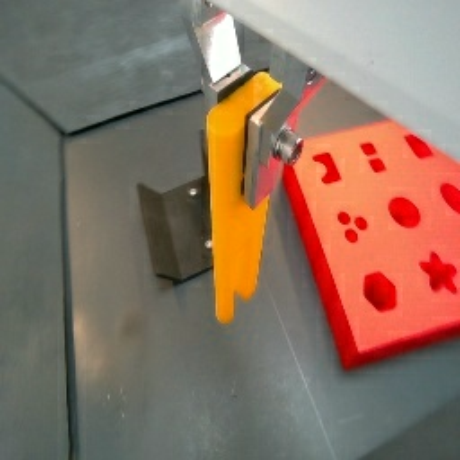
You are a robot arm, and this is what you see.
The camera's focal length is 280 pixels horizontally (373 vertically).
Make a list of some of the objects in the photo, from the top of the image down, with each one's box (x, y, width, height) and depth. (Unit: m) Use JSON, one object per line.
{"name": "red shape sorting board", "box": [284, 120, 176, 248], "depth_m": 0.347}
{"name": "dark metal bracket", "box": [138, 174, 74, 108], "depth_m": 0.405}

